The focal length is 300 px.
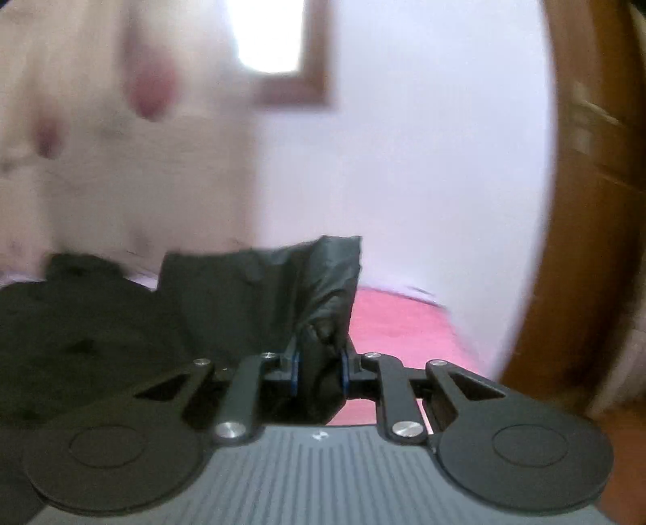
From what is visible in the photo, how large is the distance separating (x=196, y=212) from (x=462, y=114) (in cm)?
46.4

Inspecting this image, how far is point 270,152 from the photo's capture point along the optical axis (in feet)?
1.410

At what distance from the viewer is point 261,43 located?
13.47 inches

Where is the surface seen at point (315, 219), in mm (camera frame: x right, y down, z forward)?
(-17, -95, 488)

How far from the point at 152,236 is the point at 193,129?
7.73 inches

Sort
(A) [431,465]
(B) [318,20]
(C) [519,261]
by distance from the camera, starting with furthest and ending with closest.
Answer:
(C) [519,261] > (B) [318,20] > (A) [431,465]

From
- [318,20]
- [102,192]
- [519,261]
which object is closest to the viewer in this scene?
[318,20]

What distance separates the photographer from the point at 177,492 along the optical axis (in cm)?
3.7

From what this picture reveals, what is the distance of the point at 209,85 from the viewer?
35.1 cm

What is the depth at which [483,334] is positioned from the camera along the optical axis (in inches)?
23.29

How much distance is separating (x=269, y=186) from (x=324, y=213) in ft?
0.323

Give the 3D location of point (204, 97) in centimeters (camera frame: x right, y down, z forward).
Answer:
(-17.6, -26.1, 35.8)

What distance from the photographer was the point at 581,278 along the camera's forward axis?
1.937 feet

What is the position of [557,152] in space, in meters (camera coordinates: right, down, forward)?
(0.475, -0.255, 0.447)

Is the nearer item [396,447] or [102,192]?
[396,447]

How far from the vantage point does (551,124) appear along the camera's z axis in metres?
0.402

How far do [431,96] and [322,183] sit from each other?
23.3 centimetres

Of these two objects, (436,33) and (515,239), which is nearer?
(436,33)

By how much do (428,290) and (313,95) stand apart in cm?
39.3

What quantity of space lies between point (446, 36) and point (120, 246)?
0.688 m

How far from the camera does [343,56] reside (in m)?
0.375

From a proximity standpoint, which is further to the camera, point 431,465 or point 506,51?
point 506,51

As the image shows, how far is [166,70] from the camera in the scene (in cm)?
31.8
